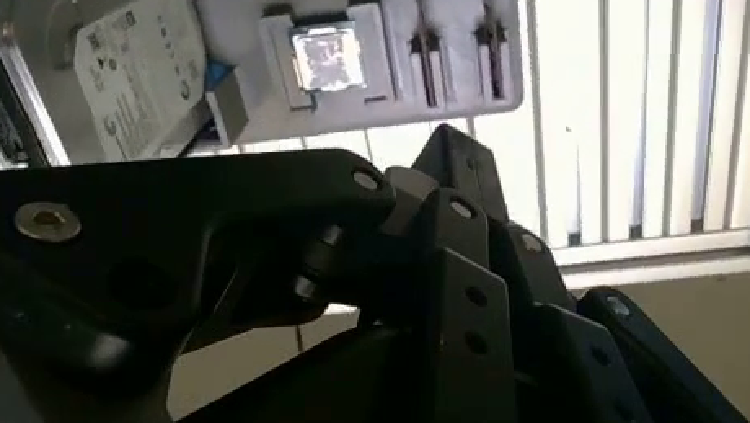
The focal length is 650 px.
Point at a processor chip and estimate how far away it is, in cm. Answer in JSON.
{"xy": [328, 62], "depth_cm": 34.6}
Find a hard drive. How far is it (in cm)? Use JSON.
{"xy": [79, 38], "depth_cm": 24.2}
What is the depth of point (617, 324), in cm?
11.0
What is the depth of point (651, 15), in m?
0.354
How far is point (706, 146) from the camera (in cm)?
39.4
